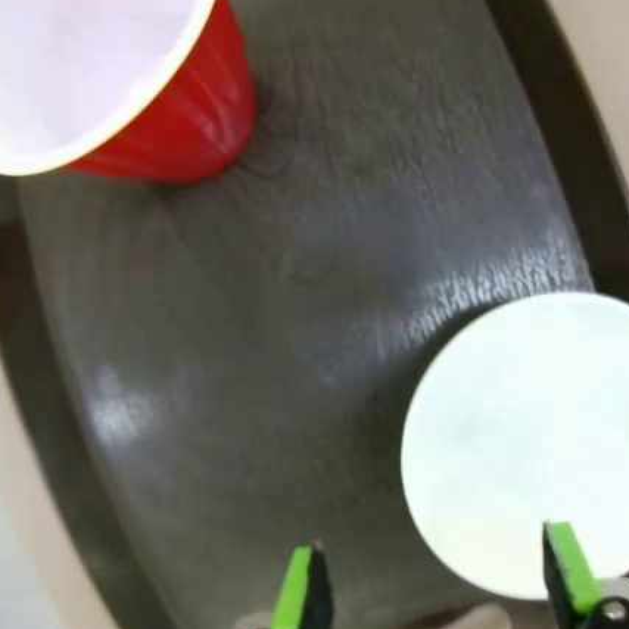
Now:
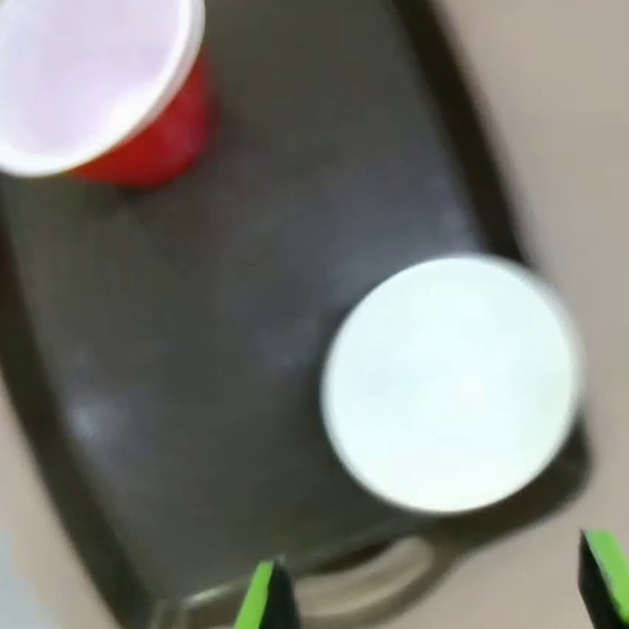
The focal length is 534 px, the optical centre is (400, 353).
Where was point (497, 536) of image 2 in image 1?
hidden
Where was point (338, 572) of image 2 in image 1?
out of view
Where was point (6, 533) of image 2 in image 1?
[26, 566]
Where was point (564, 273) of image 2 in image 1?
out of view
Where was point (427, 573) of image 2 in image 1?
out of view
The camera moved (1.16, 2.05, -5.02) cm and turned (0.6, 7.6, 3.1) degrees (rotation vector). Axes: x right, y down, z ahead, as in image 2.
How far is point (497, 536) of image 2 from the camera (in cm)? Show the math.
Same point in image 1: hidden, so can't triangulate
Depth ≈ 31.1 cm
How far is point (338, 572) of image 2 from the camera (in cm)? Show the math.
Same point in image 1: out of view, so can't triangulate
Depth ≈ 28.4 cm
